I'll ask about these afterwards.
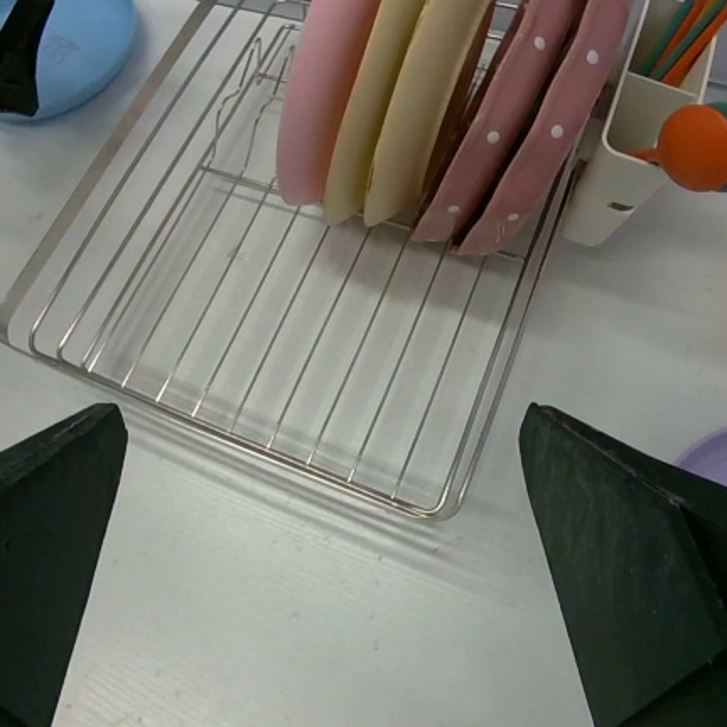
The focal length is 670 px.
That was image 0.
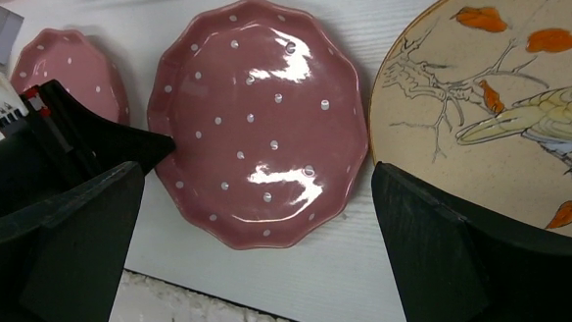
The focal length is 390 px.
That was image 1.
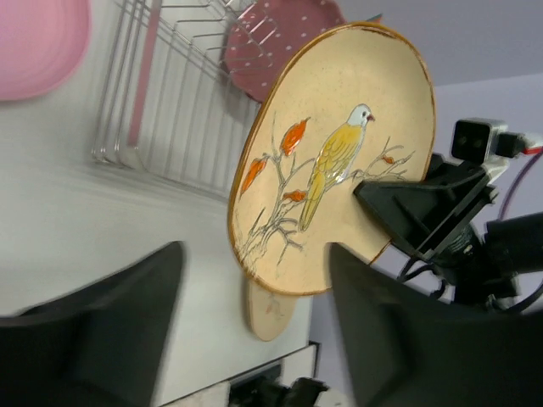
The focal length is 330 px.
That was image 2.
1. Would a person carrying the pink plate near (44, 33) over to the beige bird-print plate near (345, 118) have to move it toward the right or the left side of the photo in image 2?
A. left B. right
B.
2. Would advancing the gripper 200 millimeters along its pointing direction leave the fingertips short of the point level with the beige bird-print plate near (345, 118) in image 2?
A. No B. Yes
A.
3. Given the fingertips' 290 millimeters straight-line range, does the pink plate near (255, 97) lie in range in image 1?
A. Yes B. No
A.
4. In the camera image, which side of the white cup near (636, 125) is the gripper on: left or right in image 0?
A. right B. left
B.
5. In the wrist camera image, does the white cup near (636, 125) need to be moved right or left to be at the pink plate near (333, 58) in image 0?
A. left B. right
A.
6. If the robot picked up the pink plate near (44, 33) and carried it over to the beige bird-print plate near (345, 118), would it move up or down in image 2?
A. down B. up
A.
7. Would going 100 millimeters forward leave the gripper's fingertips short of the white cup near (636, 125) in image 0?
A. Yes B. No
A.
